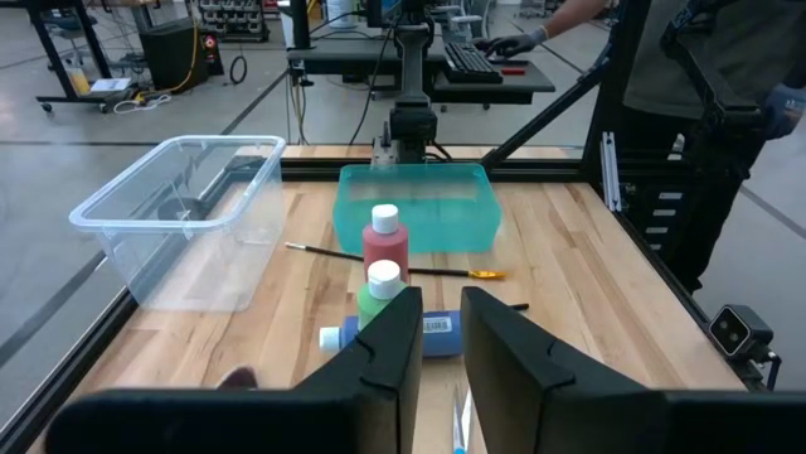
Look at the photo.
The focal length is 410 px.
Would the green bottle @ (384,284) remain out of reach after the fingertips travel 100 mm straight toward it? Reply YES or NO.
YES
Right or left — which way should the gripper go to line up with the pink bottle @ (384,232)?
left
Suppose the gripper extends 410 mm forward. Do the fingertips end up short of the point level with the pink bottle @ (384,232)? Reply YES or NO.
NO
